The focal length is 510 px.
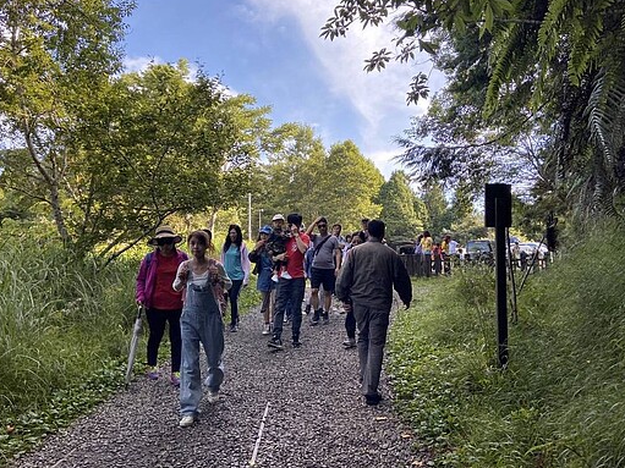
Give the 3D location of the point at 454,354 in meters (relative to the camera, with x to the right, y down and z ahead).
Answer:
(1.52, 1.29, 5.46)

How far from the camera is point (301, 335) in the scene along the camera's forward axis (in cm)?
810

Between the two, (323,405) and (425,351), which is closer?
(323,405)

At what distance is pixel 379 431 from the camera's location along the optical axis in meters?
4.08

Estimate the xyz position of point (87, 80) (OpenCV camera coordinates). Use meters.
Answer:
(-3.95, -2.70, 8.87)

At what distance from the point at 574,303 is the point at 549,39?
3337mm

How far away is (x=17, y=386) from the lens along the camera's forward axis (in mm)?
4671

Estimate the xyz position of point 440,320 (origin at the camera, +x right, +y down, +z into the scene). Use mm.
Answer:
(1848, 1249, 7351)

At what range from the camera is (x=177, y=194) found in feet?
30.0

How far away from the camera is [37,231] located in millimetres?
10314

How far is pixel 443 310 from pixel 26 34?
8.36 m

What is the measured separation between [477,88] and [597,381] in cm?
424

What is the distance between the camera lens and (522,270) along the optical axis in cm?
1047

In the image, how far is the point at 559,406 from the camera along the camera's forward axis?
3497 millimetres

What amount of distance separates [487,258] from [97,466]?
311 inches

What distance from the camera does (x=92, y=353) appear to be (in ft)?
19.4

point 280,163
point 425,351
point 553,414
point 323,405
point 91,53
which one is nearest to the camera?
point 553,414

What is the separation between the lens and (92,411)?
4.72 m

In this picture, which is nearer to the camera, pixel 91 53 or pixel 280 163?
pixel 91 53

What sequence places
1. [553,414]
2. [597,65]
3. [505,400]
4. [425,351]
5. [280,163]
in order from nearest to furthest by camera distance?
[597,65] < [553,414] < [505,400] < [425,351] < [280,163]

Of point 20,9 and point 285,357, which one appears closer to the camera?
point 285,357

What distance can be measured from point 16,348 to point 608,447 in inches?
192

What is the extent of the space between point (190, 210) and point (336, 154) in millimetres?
27311
